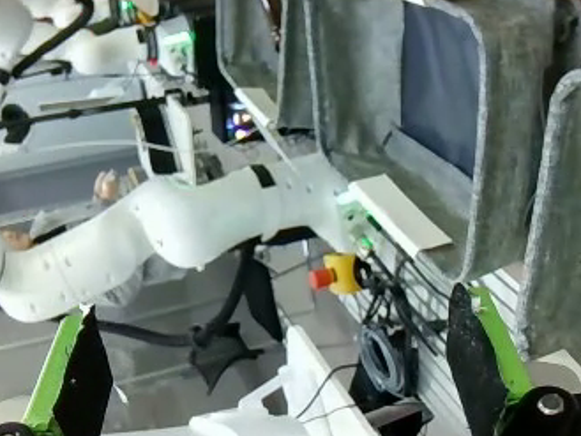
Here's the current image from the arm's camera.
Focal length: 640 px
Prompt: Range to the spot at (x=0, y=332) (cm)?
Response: 400.9 cm

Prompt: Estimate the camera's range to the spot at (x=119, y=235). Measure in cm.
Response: 90.5 cm

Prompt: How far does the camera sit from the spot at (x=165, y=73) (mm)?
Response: 2109 mm

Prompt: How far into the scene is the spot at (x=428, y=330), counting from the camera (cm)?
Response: 100.3 cm

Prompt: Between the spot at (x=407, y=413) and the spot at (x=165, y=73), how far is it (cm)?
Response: 134.5 cm

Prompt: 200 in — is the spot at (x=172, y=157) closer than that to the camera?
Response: yep

